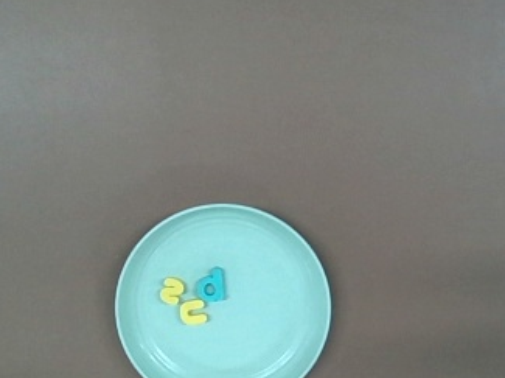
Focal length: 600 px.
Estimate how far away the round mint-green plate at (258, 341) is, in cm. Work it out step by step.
Physical size ≈ 19.8 cm
Edge pixels: (115, 308), (330, 308)
Size in pixels = 330 - 115 = 215 px
Depth = focal length × physical size / size in pixels = 600 × 19.8 / 215 = 55.3 cm
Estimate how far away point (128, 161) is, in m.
0.554
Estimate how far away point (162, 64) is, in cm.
53.9
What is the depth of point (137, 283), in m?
0.562
